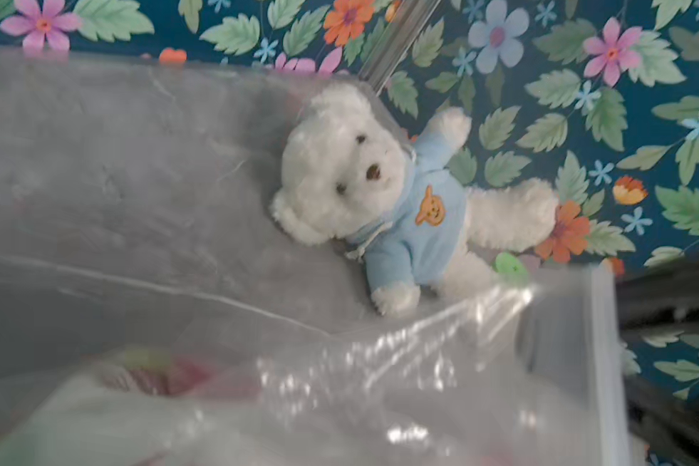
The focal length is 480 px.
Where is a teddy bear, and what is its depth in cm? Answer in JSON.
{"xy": [373, 189], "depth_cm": 43.3}
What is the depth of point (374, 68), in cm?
77.3
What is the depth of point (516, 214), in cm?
52.8
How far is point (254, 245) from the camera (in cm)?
43.3
